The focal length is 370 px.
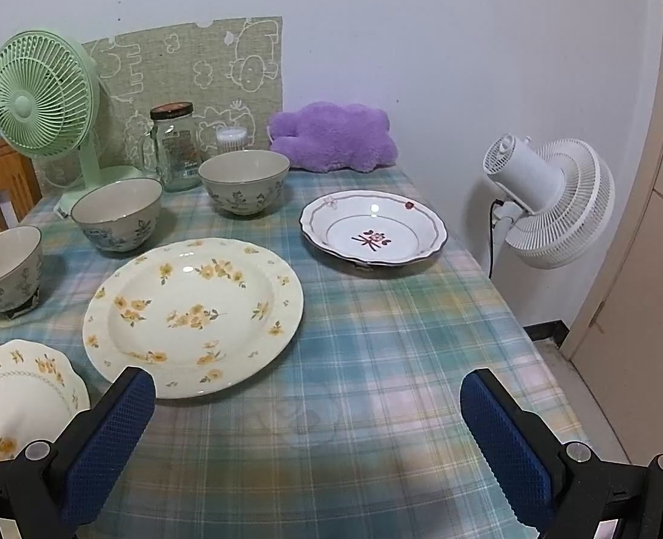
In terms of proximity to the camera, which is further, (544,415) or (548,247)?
(548,247)

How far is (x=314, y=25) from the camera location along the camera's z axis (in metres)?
0.565

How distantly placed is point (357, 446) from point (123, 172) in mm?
610

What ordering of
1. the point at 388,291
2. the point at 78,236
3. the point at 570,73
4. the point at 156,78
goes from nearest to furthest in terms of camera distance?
1. the point at 388,291
2. the point at 78,236
3. the point at 156,78
4. the point at 570,73

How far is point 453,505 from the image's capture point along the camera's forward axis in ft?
0.675

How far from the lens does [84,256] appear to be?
415 mm

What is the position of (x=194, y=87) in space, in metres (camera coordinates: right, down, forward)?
(-0.248, -0.336, 0.592)

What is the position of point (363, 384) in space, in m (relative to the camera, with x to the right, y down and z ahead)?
(0.027, 0.093, 0.291)

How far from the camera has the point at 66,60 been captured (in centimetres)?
34.2

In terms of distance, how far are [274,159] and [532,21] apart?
0.659 m

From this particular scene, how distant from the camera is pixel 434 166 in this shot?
0.776m

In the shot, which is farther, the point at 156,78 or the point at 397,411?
the point at 156,78

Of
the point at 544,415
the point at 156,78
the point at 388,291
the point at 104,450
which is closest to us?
the point at 104,450

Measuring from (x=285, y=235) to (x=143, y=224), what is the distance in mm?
176

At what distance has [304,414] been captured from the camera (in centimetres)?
26.6

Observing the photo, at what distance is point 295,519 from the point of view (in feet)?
0.650

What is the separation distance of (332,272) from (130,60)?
1.791 ft

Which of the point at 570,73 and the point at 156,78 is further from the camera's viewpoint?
the point at 570,73

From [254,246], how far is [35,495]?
1.141ft

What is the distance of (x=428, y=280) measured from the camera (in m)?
0.402

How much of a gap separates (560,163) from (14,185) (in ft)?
3.757

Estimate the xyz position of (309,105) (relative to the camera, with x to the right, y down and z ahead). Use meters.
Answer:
(-0.037, -0.295, 0.626)

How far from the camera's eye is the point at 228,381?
248 millimetres
